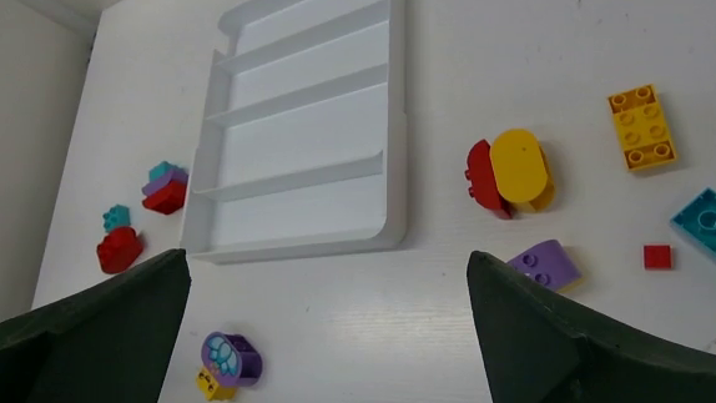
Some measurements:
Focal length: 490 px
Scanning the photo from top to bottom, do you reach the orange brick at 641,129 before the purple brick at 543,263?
yes

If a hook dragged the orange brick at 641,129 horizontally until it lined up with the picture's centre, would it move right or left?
left

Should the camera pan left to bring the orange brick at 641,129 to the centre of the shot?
no

